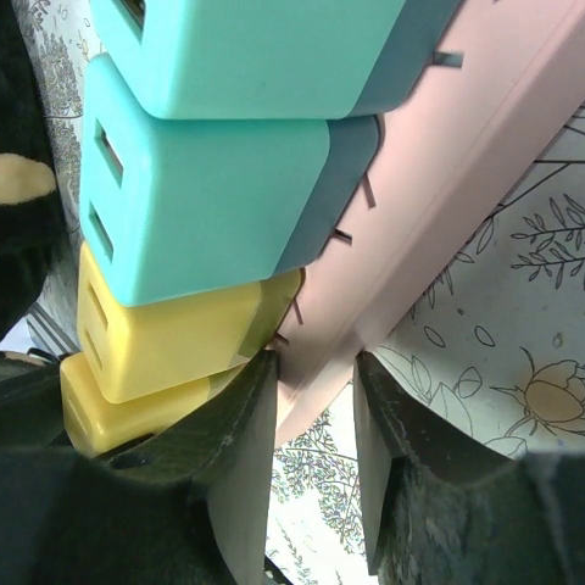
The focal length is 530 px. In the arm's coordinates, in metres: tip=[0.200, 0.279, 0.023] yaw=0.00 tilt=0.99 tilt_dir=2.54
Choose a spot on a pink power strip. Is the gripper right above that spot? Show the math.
Pink power strip: at (484, 112)
Spot straight below the gripper: (316, 363)
Gap right in the picture ≈ 0.051 m
Gap up in the picture ≈ 0.069 m
Picture right, in the arm's axes = (cos(yaw), sin(yaw)) = (cos(0.00), sin(0.00)) = (1.000, 0.000)
Picture up, in the arm's axes = (-sin(yaw), cos(yaw)) = (0.000, 1.000)
Move = gap right × picture right + gap up × picture up = 0.051 × (1.000, 0.000) + 0.069 × (0.000, 1.000) = (0.051, 0.069) m
Target = tip + move = (0.200, 0.279) + (0.051, 0.069) = (0.251, 0.348) m
Length of the move = √(0.051² + 0.069²) = 0.086 m
Lined up (within 0.02 m)? 0.086 ≥ 0.02, so no
